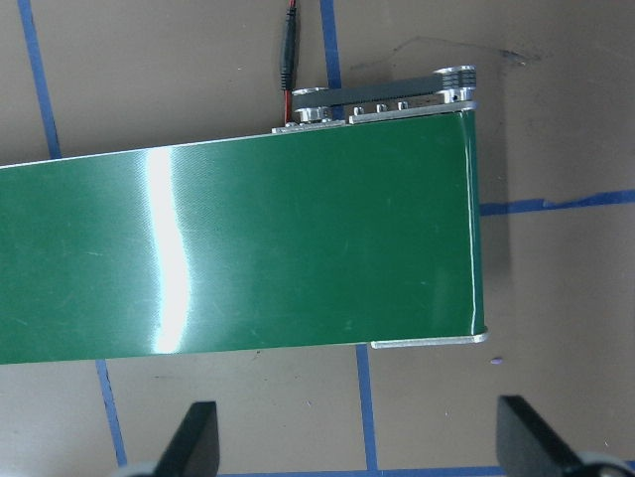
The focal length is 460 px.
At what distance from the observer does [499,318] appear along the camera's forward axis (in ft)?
1.269

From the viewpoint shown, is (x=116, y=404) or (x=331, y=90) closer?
(x=331, y=90)

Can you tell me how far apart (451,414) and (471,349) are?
0.065 m

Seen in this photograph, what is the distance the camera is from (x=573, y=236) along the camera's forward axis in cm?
36.6

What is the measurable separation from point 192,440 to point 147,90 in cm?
32.5

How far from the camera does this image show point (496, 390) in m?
0.401

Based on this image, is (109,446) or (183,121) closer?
(183,121)

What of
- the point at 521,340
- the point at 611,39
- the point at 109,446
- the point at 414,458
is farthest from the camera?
the point at 109,446

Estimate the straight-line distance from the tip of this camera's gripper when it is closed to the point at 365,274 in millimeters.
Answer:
164

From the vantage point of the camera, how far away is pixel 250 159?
31.2cm

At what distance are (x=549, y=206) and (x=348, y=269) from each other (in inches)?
6.83

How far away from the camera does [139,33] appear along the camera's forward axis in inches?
14.33

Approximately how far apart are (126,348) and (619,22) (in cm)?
43.7

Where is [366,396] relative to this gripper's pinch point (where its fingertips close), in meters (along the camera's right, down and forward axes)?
(0.028, 0.085, 0.254)

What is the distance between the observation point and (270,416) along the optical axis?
42.8 cm

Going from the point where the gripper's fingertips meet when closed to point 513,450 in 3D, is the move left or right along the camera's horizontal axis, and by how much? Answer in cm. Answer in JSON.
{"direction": "right", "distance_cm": 4.4}

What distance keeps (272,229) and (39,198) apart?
0.172 meters

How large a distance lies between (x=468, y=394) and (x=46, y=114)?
43.5 centimetres

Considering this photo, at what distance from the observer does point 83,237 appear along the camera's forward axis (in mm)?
335

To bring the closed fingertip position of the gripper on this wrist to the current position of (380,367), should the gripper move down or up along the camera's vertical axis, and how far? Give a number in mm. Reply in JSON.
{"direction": "down", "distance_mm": 57}

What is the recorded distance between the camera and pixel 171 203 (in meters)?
0.325

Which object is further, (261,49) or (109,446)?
(109,446)

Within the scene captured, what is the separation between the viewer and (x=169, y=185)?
322 millimetres

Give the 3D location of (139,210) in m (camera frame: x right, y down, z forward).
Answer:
(-0.132, -0.018, 0.328)

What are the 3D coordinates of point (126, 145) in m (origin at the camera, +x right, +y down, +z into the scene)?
(-0.165, -0.075, 0.385)

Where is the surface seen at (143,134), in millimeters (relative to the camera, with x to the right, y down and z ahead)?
(-150, -84, 381)

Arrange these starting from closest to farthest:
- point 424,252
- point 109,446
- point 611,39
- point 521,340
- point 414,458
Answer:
point 424,252, point 611,39, point 521,340, point 414,458, point 109,446
